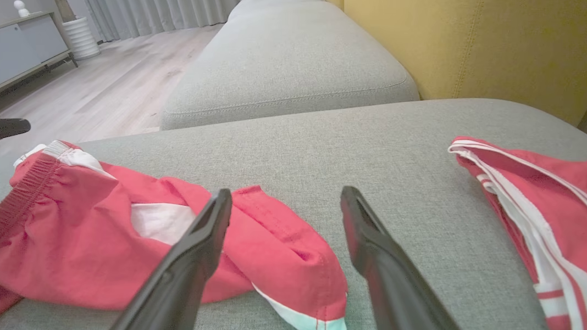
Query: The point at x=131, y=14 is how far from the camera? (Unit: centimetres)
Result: 325.4 centimetres.
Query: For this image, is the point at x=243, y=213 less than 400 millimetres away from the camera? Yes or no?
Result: yes
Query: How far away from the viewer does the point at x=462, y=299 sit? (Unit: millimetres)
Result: Somewhere near 165 millimetres.
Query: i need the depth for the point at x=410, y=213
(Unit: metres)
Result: That's 0.219 metres.
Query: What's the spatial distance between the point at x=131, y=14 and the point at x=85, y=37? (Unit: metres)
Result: The distance is about 0.801 metres.
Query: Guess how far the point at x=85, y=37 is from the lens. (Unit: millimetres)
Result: The point at x=85, y=37 sits about 2681 millimetres away.
